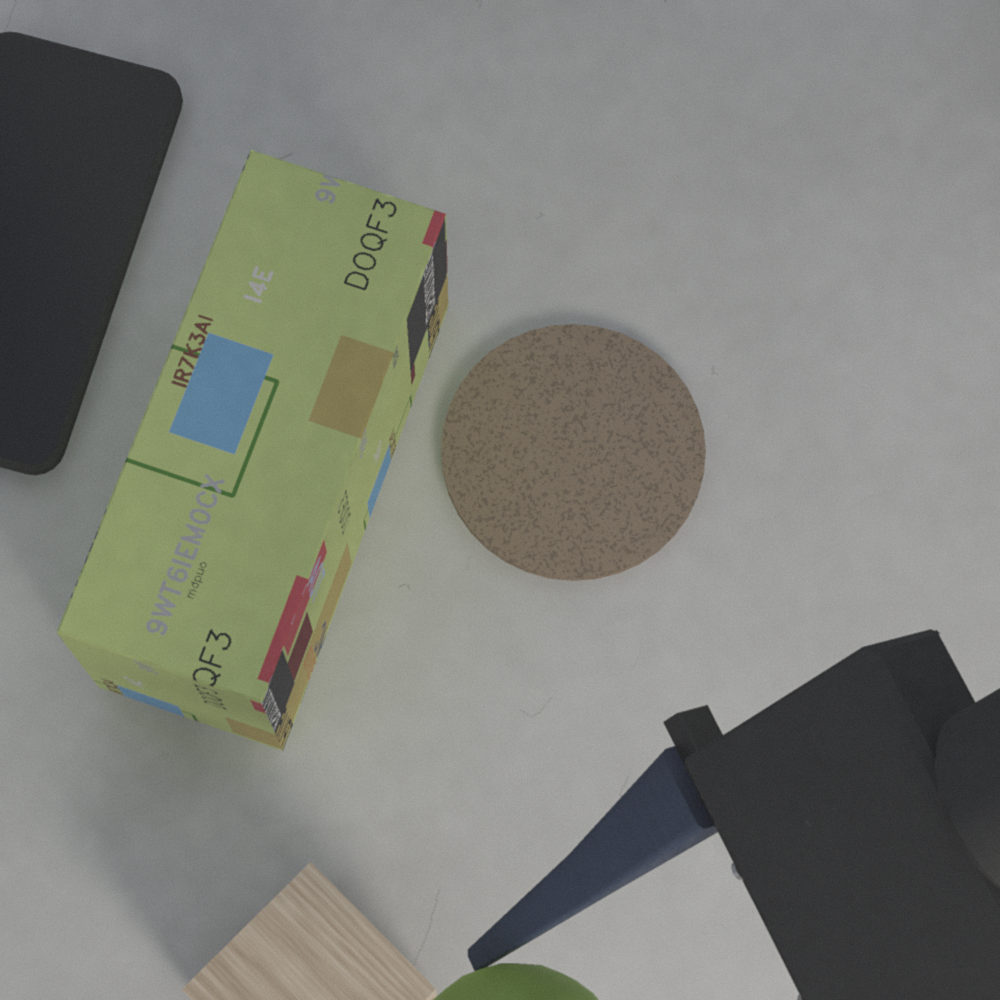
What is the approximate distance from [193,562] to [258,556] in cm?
2.0

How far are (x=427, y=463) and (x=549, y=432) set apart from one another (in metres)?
0.043

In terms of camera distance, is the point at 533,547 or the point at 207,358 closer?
the point at 207,358

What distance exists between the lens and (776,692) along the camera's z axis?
0.815m

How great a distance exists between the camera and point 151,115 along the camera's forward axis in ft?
2.815

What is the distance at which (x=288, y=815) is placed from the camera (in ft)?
2.633

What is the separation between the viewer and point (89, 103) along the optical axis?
0.859 m

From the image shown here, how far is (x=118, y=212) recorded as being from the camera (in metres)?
0.848

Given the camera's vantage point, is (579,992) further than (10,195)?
No

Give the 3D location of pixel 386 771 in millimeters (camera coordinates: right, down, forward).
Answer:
(-37, 89, 807)

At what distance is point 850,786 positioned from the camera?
0.553 metres

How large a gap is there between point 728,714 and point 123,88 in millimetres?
304

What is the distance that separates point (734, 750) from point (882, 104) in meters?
0.368

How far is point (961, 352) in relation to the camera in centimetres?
84.7

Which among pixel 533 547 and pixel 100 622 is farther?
pixel 533 547

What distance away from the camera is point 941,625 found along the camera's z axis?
0.822m

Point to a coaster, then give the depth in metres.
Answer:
(573, 452), 0.832 metres

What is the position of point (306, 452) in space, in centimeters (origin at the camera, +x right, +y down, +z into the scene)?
(-5.9, -1.4, 74.4)
